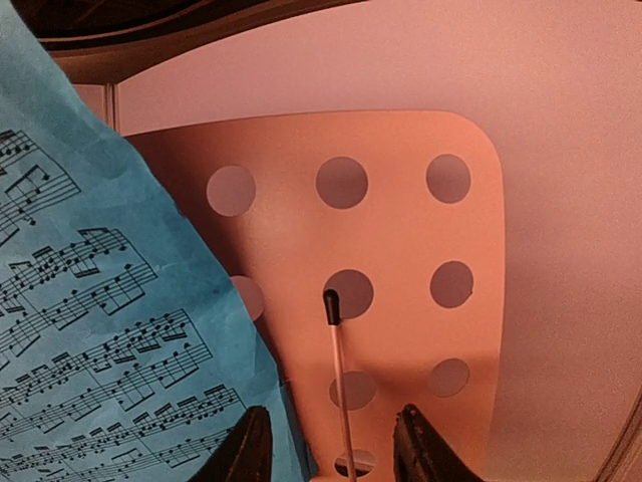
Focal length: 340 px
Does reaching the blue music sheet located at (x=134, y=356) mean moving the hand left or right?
left
